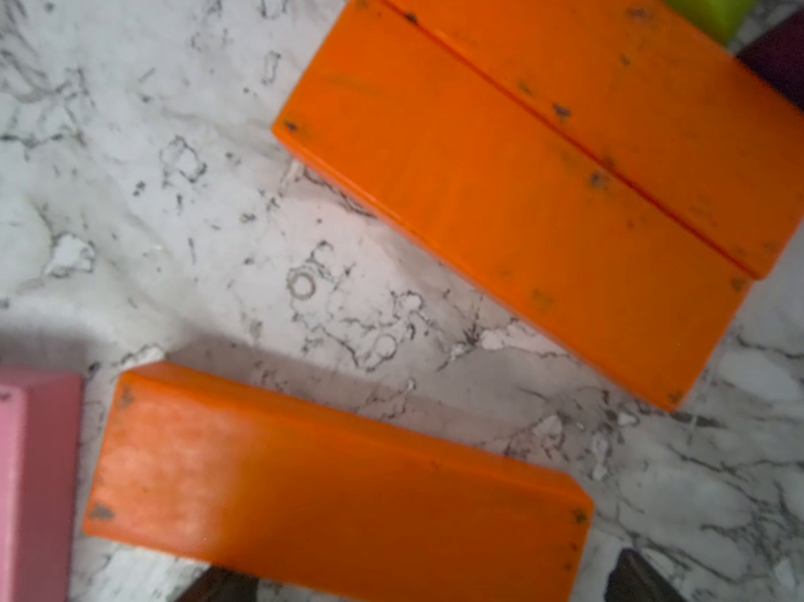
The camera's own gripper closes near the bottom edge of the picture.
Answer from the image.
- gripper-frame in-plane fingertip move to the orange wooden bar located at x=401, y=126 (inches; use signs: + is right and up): -0.3, 3.2
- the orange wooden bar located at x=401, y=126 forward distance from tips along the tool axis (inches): 1.0
